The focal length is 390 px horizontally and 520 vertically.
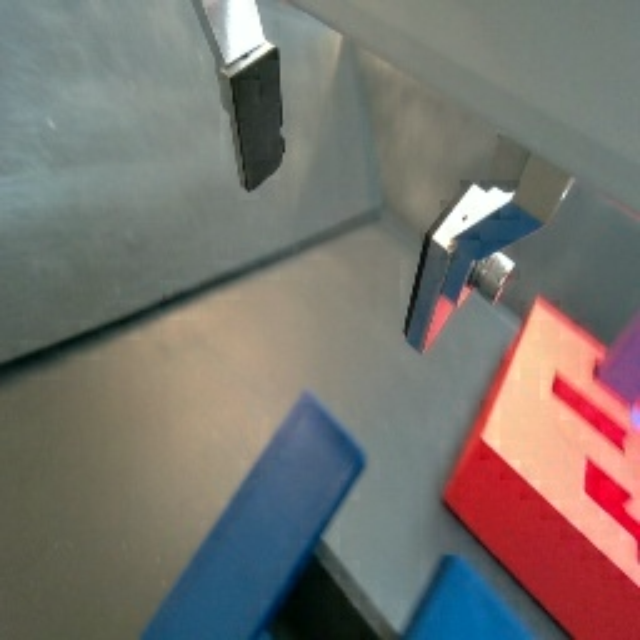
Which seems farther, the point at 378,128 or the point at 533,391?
the point at 378,128

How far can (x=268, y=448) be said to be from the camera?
149 mm

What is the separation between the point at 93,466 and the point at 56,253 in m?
0.106

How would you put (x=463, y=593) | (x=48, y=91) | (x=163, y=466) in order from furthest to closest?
(x=48, y=91), (x=163, y=466), (x=463, y=593)

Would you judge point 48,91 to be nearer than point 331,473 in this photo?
No

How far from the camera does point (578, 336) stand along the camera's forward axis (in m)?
0.391

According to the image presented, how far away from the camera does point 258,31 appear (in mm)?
139

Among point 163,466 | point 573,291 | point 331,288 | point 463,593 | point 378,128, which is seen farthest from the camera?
point 378,128

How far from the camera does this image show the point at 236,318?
1.043 ft

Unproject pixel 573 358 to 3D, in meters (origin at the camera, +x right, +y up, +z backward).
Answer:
(0.238, -0.027, -0.353)

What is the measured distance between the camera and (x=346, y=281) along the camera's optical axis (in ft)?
1.357

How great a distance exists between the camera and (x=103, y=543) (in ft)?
0.608

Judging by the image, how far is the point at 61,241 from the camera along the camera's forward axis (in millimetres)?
245

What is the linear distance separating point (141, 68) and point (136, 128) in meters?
0.041

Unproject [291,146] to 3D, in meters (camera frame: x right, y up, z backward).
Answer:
(-0.024, 0.142, -0.425)

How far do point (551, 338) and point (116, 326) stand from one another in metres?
0.373

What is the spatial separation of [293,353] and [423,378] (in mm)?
123

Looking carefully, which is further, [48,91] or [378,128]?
[378,128]

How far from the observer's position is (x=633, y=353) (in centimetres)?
32.2

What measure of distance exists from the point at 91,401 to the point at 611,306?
1.708 feet

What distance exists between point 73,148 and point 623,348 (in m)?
0.440

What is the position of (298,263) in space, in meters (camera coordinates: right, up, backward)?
(-0.015, 0.043, -0.402)

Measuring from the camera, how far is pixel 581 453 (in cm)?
26.4
